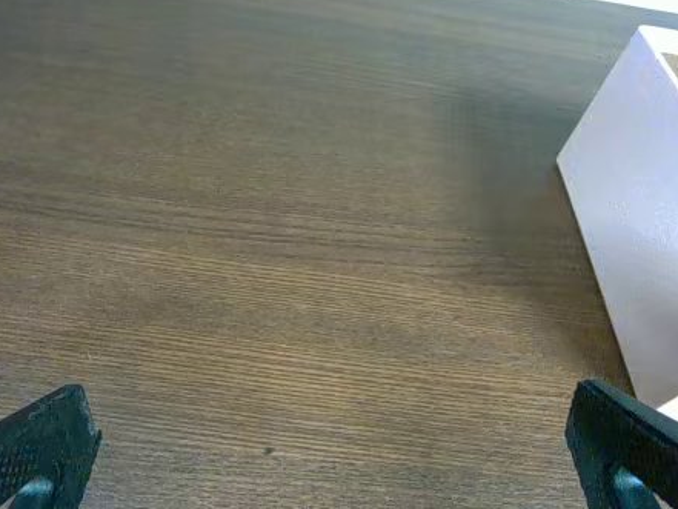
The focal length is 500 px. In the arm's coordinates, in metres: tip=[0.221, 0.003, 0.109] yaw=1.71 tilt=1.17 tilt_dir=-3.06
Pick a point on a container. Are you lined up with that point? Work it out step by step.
Container: at (674, 265)
Where the gripper would land if lowered vertically: below the picture
Gap right in the picture ≈ 0.168 m
Gap up in the picture ≈ 0.102 m
Picture right, in the arm's axes = (cos(yaw), sin(yaw)) = (cos(1.71), sin(1.71)) = (-0.139, 0.990)
Picture up, in the arm's axes = (-sin(yaw), cos(yaw)) = (-0.990, -0.139)
Move = gap right × picture right + gap up × picture up = 0.168 × (-0.139, 0.990) + 0.102 × (-0.990, -0.139) = (-0.124, 0.152) m
New position = tip + move = (0.221, 0.003) + (-0.124, 0.152) = (0.097, 0.155) m
Distance to move = √((-0.124)² + 0.152²) = 0.196 m
Lined up (within 0.02 m)? 0.196 ≥ 0.02, so no
